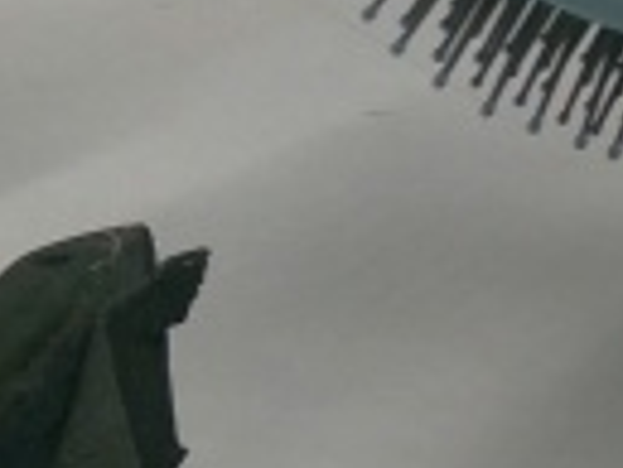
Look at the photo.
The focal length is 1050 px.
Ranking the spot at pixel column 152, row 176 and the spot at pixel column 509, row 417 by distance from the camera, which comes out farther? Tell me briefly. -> Probably the spot at pixel column 152, row 176.
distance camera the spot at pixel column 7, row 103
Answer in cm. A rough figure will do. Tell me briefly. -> Approximately 27 cm.
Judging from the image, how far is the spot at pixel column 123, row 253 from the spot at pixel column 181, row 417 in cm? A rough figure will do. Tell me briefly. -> Roughly 10 cm in a straight line.
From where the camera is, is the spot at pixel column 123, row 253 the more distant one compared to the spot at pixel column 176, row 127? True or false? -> False
